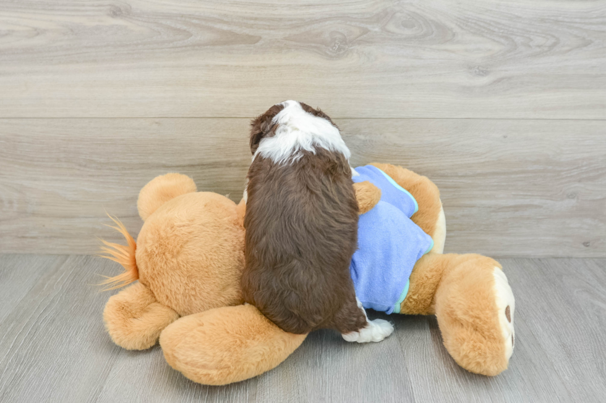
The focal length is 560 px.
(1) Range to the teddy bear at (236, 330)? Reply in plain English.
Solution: The teddy bear at (236, 330) has a depth from the camera of 25.3 in.
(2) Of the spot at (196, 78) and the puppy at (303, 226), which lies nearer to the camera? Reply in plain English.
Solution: In this photo, of the spot at (196, 78) and the puppy at (303, 226), the one closer to the camera is the puppy at (303, 226).
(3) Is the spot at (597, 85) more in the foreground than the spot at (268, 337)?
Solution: Nope.
